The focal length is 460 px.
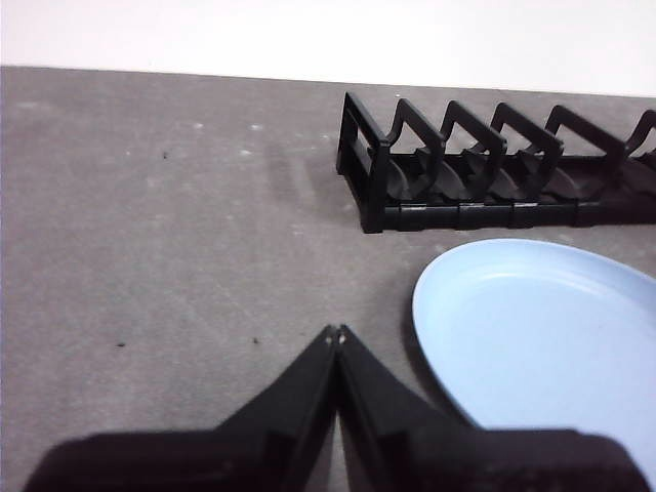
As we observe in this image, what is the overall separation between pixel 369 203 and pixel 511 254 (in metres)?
0.11

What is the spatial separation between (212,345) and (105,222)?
0.492ft

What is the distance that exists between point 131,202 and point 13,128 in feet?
0.62

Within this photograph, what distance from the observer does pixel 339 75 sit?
72.3 centimetres

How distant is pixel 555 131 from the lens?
1.567ft

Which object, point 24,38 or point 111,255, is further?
point 24,38

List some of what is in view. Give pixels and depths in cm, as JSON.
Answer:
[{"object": "blue plate", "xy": [539, 342], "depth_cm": 29.2}]

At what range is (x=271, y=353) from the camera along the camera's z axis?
265mm

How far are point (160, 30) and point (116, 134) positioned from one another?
242 mm

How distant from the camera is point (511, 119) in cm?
44.2

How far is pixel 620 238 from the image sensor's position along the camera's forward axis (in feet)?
1.38

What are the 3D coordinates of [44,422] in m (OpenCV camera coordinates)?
(-0.135, 0.082, 0.216)

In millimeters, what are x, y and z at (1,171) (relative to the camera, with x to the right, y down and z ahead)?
(-279, -63, 389)

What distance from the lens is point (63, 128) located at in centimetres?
46.9

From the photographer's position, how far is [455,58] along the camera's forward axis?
74.7cm

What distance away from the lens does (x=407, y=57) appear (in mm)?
730

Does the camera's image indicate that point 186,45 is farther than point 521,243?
Yes

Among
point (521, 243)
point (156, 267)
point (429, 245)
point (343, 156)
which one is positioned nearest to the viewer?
point (156, 267)
